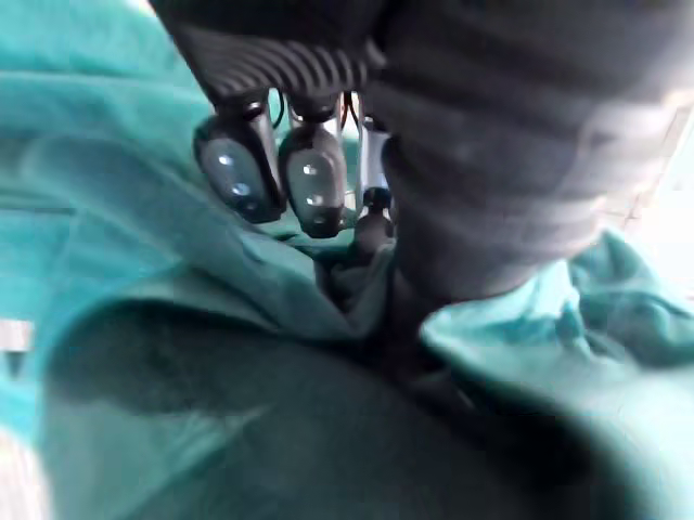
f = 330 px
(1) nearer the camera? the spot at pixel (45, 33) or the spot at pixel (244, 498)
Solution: spot at pixel (244, 498)
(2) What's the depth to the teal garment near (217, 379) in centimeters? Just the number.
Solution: 6.0
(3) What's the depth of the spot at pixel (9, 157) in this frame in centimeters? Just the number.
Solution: 9.2
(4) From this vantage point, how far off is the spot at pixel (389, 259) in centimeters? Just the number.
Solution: 7.5
